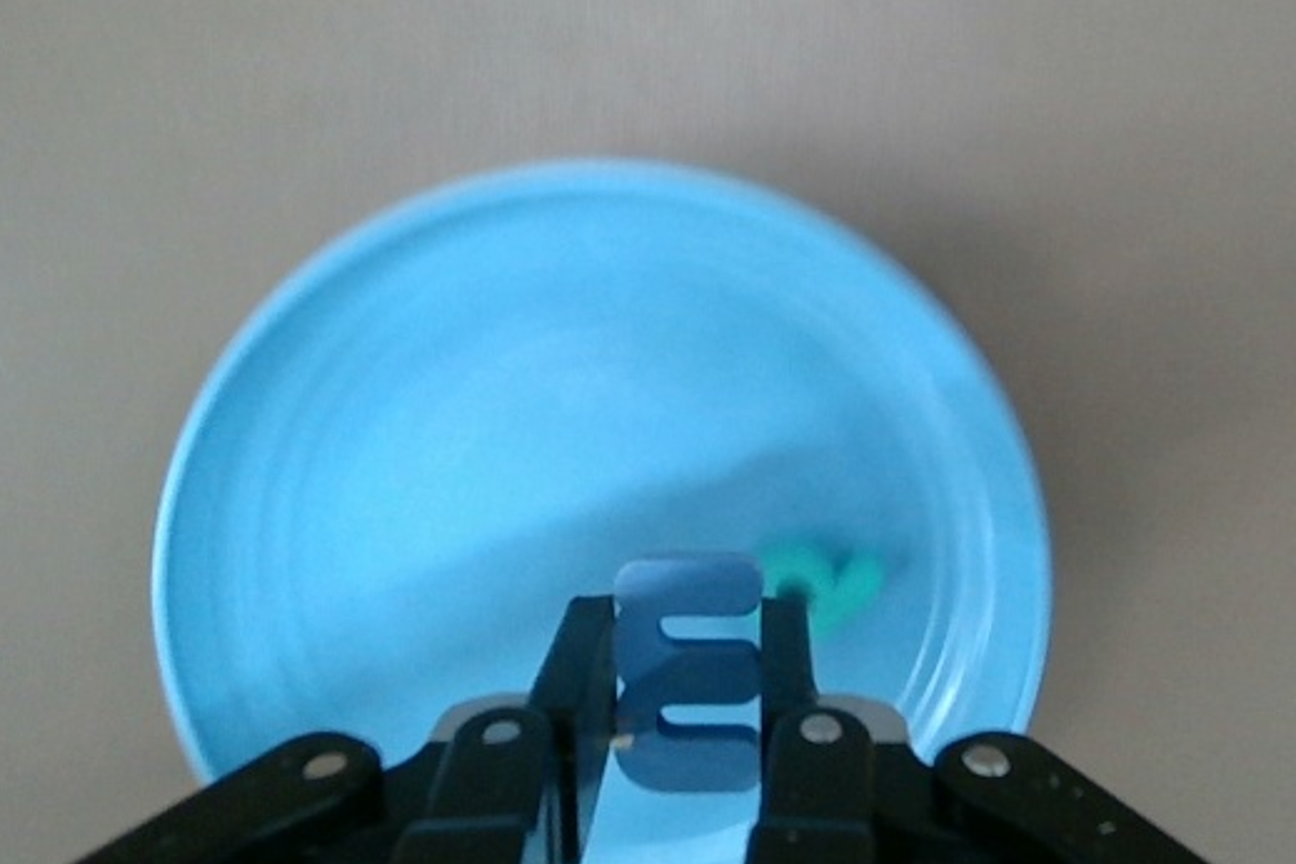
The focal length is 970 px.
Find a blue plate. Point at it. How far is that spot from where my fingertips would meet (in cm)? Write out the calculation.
Where the fingertips would meet: at (683, 654), depth ≈ 16.4 cm
Blue plate: at (550, 375), depth ≈ 22.5 cm
Forward = object depth − fingertip depth = 22.5 − 16.4 = 6.1 cm
Right of the fingertips ≈ -3.5 cm
Down from the fingertips ≈ -4.2 cm
Straight-line distance = √(forward² + right² + down²) = √(6.1² + (-3.5)² + (-4.2)²) = 8.2 cm
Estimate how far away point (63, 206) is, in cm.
22.1
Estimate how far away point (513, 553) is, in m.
0.232
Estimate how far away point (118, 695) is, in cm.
23.9
